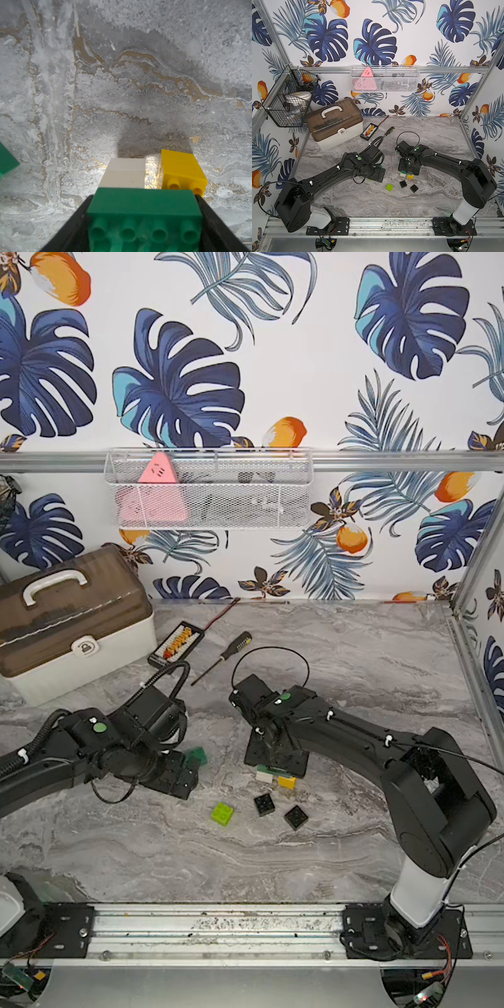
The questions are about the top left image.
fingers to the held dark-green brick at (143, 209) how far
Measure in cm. ~2.6 cm.
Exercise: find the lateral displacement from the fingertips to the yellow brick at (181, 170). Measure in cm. Right: 2.6 cm.
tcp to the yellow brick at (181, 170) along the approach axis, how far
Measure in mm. ~15 mm.
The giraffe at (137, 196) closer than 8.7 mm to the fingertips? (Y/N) N.
